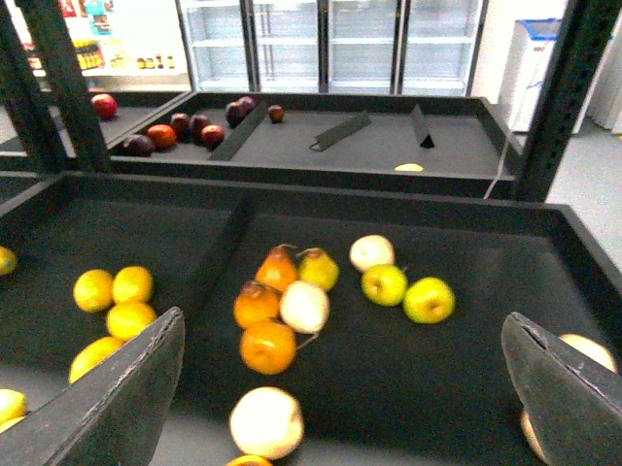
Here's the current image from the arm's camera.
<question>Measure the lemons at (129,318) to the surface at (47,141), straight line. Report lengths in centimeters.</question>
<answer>Best guess: 69.2 cm.</answer>
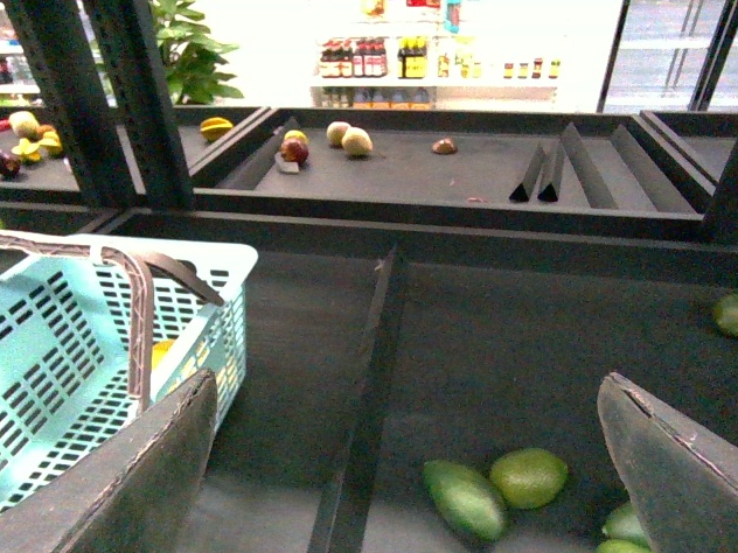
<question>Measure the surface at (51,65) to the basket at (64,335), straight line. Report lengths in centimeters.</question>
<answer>Best guess: 49.2 cm.</answer>
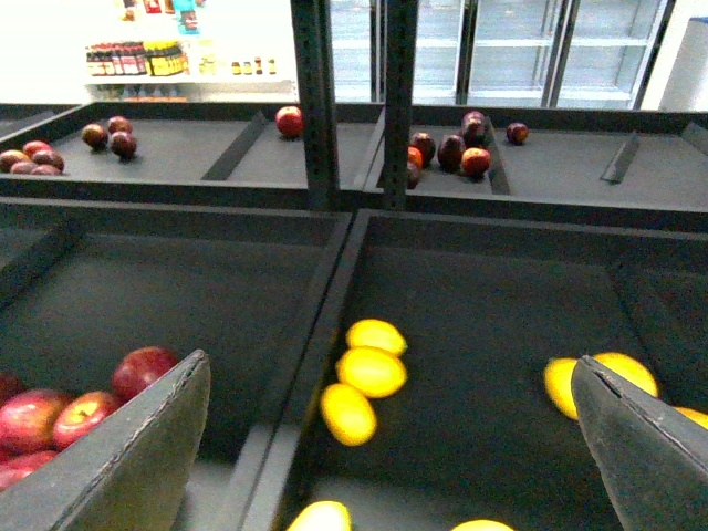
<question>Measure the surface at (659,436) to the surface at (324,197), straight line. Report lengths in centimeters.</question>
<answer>Best guess: 84.0 cm.</answer>
